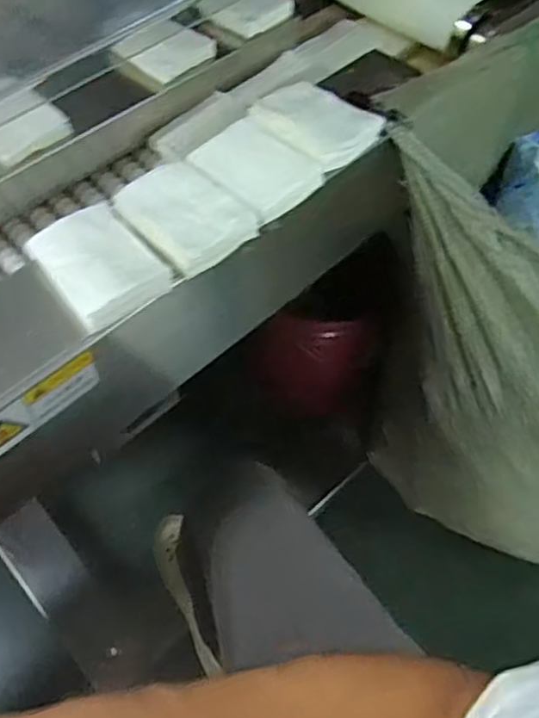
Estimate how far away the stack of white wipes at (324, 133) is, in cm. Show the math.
Opposite edges: (278, 89), (364, 153)
True size ≈ 9.7 cm
Apparent size = √((364 − 278)² + (153 − 89)²) = 107 px
Focal length ≈ 660 px
Depth = focal length × true size / apparent size = 660 × 9.7 / 107 = 59.8 cm
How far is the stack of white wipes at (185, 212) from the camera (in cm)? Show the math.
Opposite edges: (140, 175), (226, 257)
True size ≈ 9.8 cm
Apparent size = √((226 − 140)² + (257 − 175)²) = 119 px
Depth = focal length × true size / apparent size = 660 × 9.8 / 119 = 54.4 cm
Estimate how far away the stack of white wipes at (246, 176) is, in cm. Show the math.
Opposite edges: (218, 133), (300, 204)
True size ≈ 9.2 cm
Apparent size = √((300 − 218)² + (204 − 133)²) = 108 px
Depth = focal length × true size / apparent size = 660 × 9.2 / 108 = 56.2 cm
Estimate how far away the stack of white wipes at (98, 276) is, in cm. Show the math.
Opposite edges: (60, 218), (134, 312)
True size ≈ 9.3 cm
Apparent size = √((134 − 60)² + (312 − 218)²) = 120 px
Depth = focal length × true size / apparent size = 660 × 9.3 / 120 = 51.2 cm
